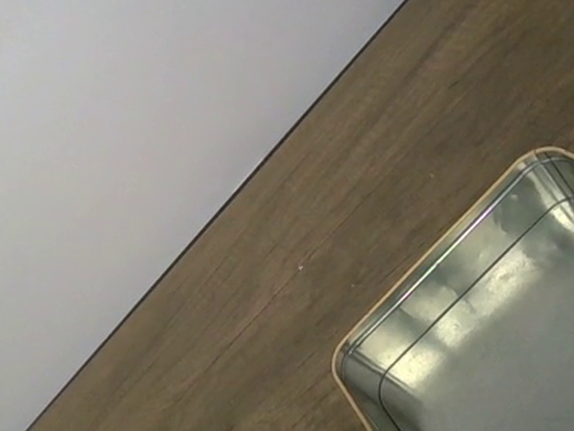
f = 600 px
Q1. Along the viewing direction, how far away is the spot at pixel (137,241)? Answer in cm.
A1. 68.1 cm

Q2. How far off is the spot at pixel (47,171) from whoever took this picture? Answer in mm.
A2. 609 mm

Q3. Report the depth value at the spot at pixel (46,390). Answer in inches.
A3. 28.4 in

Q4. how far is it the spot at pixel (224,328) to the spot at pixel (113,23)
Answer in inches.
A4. 12.2 in

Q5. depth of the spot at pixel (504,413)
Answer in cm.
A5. 33.6 cm

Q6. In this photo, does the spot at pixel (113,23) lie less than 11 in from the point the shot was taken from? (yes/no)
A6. no

